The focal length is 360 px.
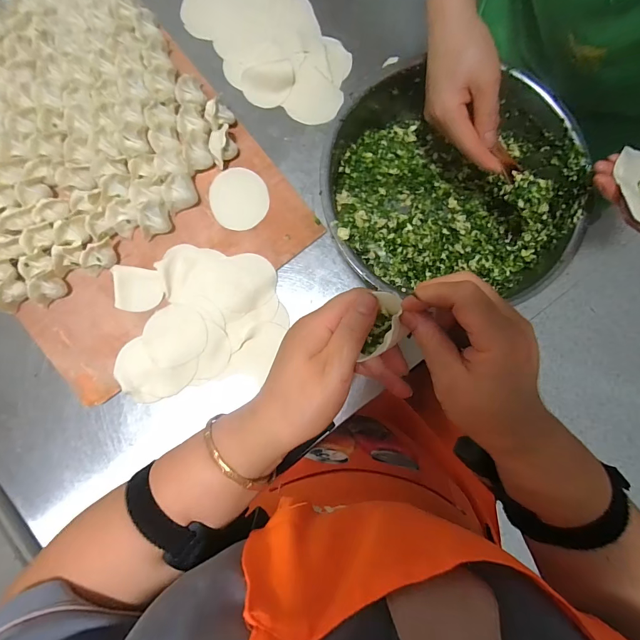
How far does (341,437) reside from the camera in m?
0.461

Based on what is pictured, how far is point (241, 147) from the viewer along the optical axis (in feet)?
1.514

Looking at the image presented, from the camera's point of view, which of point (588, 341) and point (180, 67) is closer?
point (180, 67)

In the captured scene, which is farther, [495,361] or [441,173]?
[441,173]

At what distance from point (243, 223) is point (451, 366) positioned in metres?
0.315

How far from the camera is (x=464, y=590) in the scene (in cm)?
19.6

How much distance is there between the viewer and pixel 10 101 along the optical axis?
422 millimetres

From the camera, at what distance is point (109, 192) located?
0.416 m

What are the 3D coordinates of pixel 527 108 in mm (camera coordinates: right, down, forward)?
(239, -244, 417)

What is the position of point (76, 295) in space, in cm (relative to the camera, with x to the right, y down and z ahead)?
(-29.3, -2.9, 43.5)

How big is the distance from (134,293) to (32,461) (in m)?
0.228

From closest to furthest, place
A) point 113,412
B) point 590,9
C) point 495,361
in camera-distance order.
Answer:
point 495,361, point 590,9, point 113,412

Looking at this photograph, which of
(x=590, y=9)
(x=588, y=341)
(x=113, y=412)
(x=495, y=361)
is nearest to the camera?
(x=495, y=361)

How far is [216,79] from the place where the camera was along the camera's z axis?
18.58 inches

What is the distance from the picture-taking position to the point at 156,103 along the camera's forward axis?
1.390 feet

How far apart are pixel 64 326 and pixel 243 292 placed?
0.708 ft

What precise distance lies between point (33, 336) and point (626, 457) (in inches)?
59.52

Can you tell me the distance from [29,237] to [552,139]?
59.5 cm

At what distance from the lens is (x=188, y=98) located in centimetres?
43.4

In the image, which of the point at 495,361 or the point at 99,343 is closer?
the point at 495,361

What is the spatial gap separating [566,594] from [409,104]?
1.682ft

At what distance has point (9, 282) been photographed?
1.338ft

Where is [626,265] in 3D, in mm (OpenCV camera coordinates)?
(967, -171, 1143)
